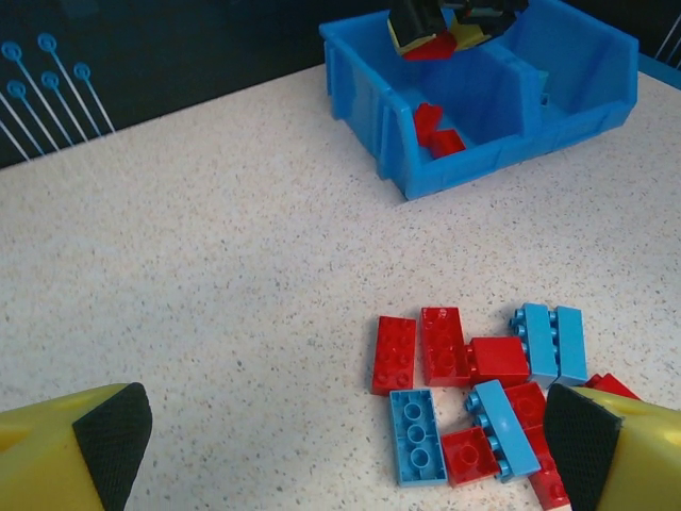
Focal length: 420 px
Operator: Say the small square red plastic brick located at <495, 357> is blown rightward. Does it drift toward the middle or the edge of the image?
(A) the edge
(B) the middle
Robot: (A)
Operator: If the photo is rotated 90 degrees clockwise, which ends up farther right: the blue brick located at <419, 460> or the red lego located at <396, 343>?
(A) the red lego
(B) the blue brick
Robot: (A)
